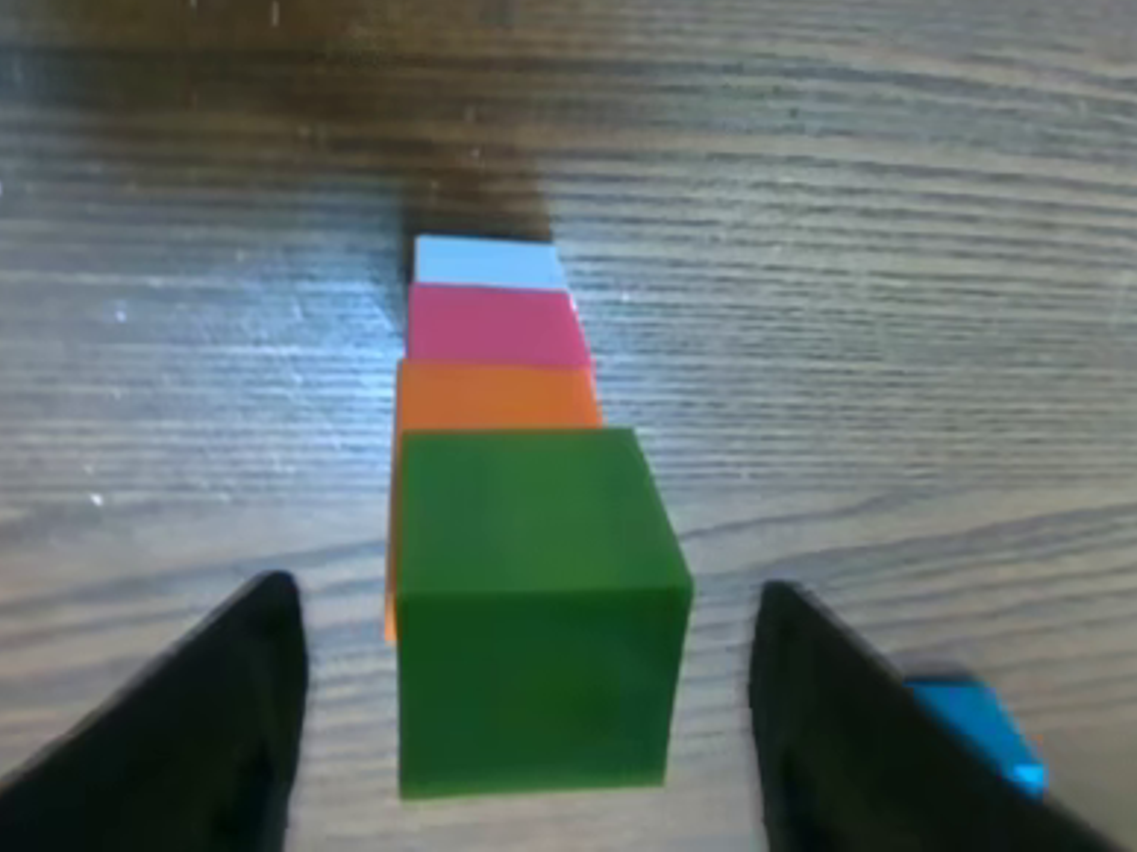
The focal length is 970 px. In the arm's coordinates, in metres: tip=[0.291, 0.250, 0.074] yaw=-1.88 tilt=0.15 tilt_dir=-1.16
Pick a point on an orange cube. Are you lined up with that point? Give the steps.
Orange cube: at (495, 395)
Going straight down, the gripper lands at: (524, 628)
Error right in the image ≈ -0.001 m
Error up in the image ≈ 0.013 m
Image right, in the arm's axes = (cos(yaw), sin(yaw)) = (cos(-1.88), sin(-1.88)) = (-0.304, -0.953)
Image up, in the arm's axes = (-sin(yaw), cos(yaw)) = (0.953, -0.304)
Move = error right * image right + error up * image up = -0.001 * (-0.304, -0.953) + 0.013 * (0.953, -0.304) = (0.013, -0.003) m
Goal = tip + move = (0.291, 0.250) + (0.013, -0.003) = (0.304, 0.247) m
Length of the move = sqrt(0.013^2 + (-0.003)^2) = 0.013 m
Lined up (within 0.02 m)? 0.013 < 0.02, so yes
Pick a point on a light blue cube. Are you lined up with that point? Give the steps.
Light blue cube: at (486, 262)
Going straight down, the gripper lands at: (524, 628)
Error right in the image ≈ 0.001 m
Error up in the image ≈ 0.014 m
Image right, in the arm's axes = (cos(yaw), sin(yaw)) = (cos(-1.88), sin(-1.88)) = (-0.304, -0.953)
Image up, in the arm's axes = (-sin(yaw), cos(yaw)) = (0.953, -0.304)
Move = error right * image right + error up * image up = 0.001 * (-0.304, -0.953) + 0.014 * (0.953, -0.304) = (0.013, -0.005) m
Goal = tip + move = (0.291, 0.250) + (0.013, -0.005) = (0.304, 0.245) m
Length of the move = sqrt(0.013^2 + (-0.005)^2) = 0.014 m
Lined up (within 0.02 m)? 0.014 < 0.02, so yes
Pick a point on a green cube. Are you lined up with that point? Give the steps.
Green cube: at (533, 612)
Going straight down, the gripper lands at: (524, 628)
Error right in the image ≈ -0.001 m
Error up in the image ≈ 0.012 m
Image right, in the arm's axes = (cos(yaw), sin(yaw)) = (cos(-1.88), sin(-1.88)) = (-0.304, -0.953)
Image up, in the arm's axes = (-sin(yaw), cos(yaw)) = (0.953, -0.304)
Move = error right * image right + error up * image up = -0.001 * (-0.304, -0.953) + 0.012 * (0.953, -0.304) = (0.012, -0.003) m
Goal = tip + move = (0.291, 0.250) + (0.012, -0.003) = (0.303, 0.247) m
Length of the move = sqrt(0.012^2 + (-0.003)^2) = 0.012 m
Lined up (within 0.02 m)? 0.012 < 0.02, so yes
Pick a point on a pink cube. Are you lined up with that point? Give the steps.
Pink cube: at (495, 324)
Going straight down, the gripper lands at: (524, 628)
Error right in the image ≈ 0.000 m
Error up in the image ≈ 0.014 m
Image right, in the arm's axes = (cos(yaw), sin(yaw)) = (cos(-1.88), sin(-1.88)) = (-0.304, -0.953)
Image up, in the arm's axes = (-sin(yaw), cos(yaw)) = (0.953, -0.304)
Move = error right * image right + error up * image up = 0.000 * (-0.304, -0.953) + 0.014 * (0.953, -0.304) = (0.013, -0.004) m
Goal = tip + move = (0.291, 0.250) + (0.013, -0.004) = (0.304, 0.246) m
Length of the move = sqrt(0.013^2 + (-0.004)^2) = 0.014 m
Lined up (within 0.02 m)? 0.014 < 0.02, so yes
